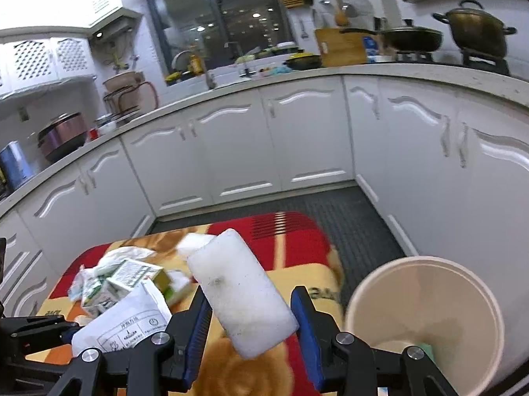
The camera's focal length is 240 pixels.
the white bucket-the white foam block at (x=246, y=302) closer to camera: The white foam block
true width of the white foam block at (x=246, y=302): 3 cm
